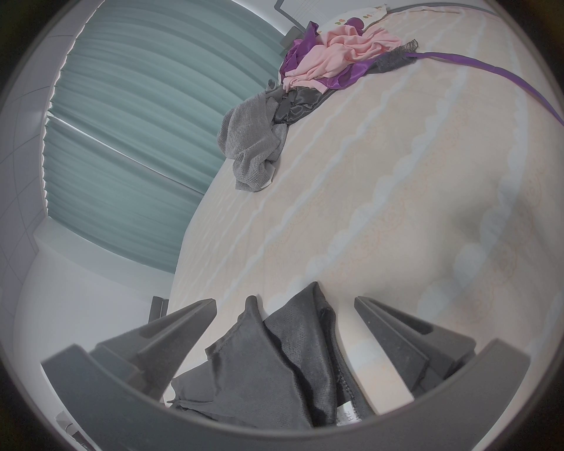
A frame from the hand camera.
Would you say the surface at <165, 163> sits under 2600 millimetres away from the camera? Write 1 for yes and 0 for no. 1
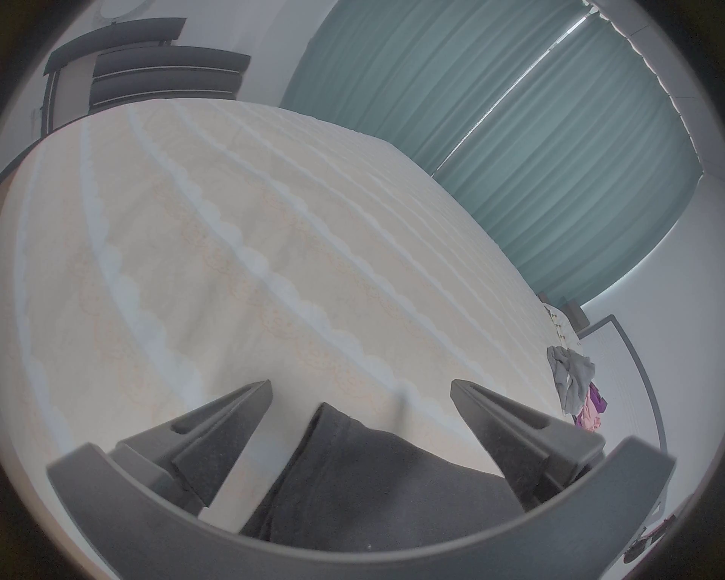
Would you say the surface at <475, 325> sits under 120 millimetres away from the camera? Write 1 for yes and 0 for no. 0
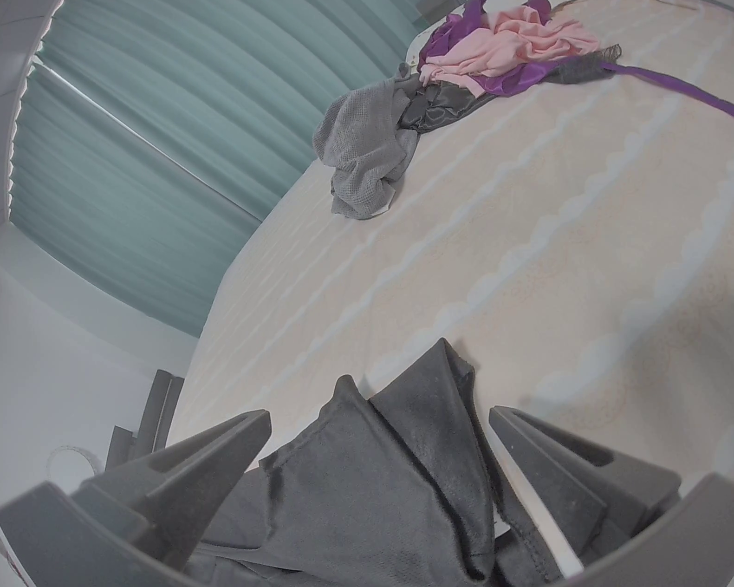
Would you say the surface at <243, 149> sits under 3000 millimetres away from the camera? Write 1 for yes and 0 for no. 1
